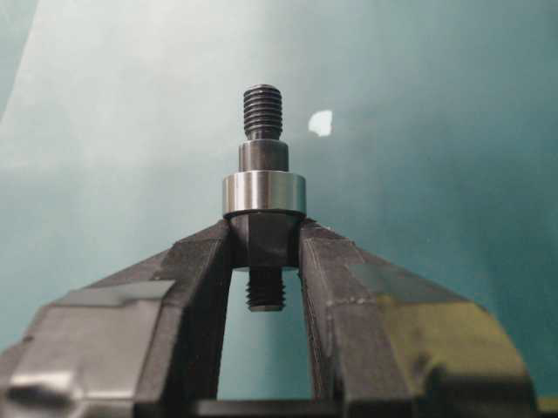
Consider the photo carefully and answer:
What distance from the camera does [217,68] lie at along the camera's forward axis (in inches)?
9.72

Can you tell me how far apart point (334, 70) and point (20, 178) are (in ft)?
0.467

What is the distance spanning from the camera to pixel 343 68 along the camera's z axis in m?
0.231

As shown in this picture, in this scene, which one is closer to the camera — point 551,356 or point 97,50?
point 551,356

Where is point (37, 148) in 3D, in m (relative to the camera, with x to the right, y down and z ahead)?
(-0.105, -0.030, 0.250)

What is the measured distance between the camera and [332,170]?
0.704 ft

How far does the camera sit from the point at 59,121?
254 millimetres

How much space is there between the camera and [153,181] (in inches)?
9.11

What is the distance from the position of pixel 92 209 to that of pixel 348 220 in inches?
4.13

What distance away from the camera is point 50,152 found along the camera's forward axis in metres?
0.248

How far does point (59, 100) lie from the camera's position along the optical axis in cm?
25.8

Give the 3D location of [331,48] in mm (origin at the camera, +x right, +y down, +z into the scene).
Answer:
(24, -71, 237)

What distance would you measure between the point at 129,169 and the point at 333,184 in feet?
0.283

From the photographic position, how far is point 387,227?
20.2cm

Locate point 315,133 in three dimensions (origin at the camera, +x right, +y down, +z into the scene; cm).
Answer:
(1.6, -3.3, 22.2)

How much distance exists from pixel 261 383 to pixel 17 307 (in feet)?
0.341

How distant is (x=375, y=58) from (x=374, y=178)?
0.054 m

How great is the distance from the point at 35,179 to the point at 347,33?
14.7 centimetres

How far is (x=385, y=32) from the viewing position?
23.3 centimetres

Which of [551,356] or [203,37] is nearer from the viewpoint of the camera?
[551,356]
